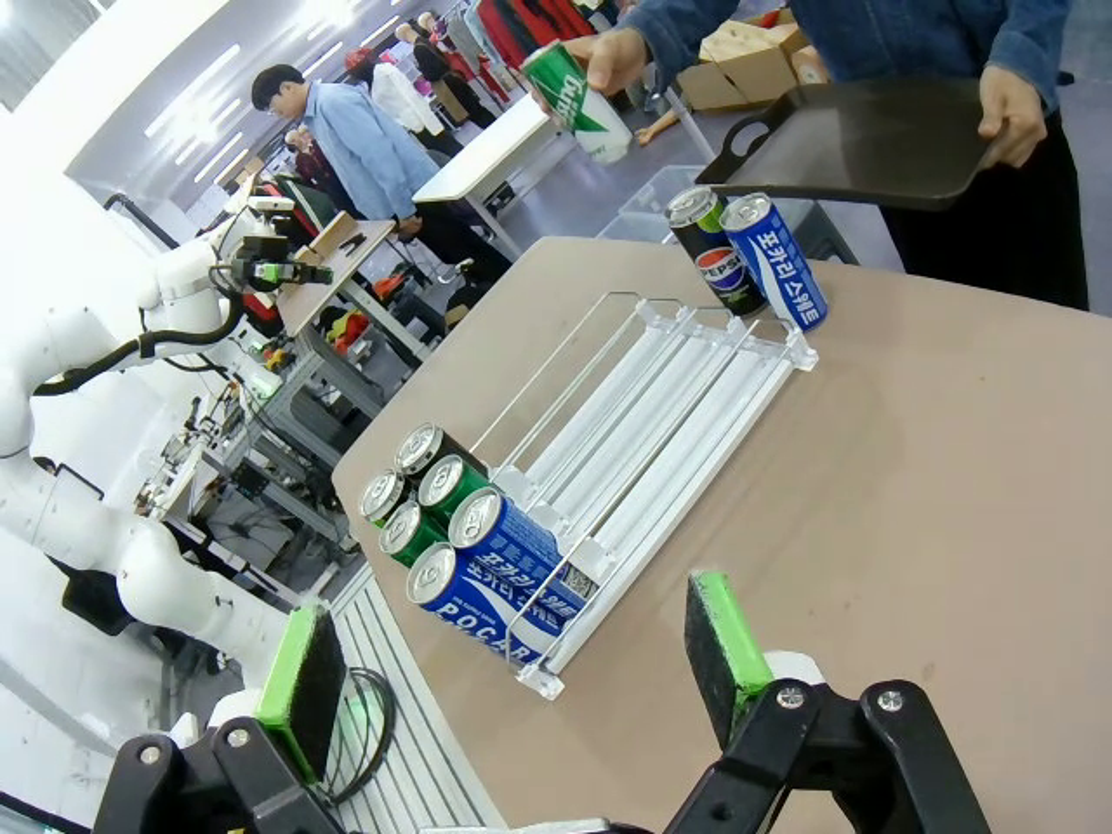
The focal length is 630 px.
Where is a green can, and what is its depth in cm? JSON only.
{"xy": [454, 478], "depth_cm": 51.4}
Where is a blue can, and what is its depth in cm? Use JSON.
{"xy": [449, 586], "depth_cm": 43.7}
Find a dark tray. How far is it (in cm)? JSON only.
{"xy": [893, 143], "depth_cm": 54.3}
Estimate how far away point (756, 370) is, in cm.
56.6
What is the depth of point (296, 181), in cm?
339.6
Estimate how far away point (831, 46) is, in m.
0.638
